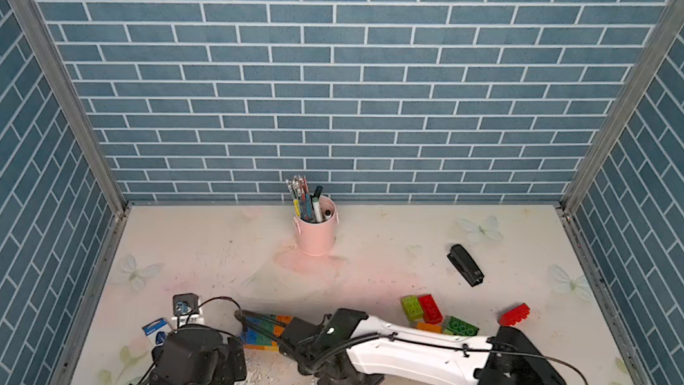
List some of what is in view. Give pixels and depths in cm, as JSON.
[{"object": "pens in cup", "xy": [312, 212], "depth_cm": 106.9}, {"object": "black stapler", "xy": [473, 275], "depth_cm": 106.7}, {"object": "pink pen cup", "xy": [316, 238], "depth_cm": 108.9}]
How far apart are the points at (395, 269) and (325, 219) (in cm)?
20.6
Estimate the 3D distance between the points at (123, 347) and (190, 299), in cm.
40.0
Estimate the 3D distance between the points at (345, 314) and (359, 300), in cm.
38.2
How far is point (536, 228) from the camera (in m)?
1.21
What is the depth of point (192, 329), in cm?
59.4
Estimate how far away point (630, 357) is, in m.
1.03
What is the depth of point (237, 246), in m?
1.14
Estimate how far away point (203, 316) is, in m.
0.69
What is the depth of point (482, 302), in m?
1.05
